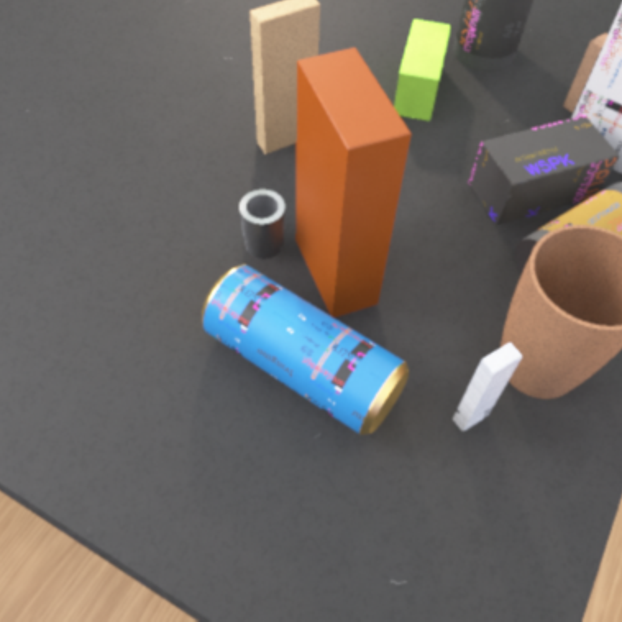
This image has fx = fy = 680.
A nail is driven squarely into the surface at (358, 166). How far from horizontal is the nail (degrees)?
0
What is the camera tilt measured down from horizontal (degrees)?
57
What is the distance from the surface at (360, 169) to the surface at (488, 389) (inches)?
6
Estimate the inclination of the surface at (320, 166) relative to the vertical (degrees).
0
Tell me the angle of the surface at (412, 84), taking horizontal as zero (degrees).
89
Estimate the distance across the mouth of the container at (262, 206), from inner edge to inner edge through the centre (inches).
1
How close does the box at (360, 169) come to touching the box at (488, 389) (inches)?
4
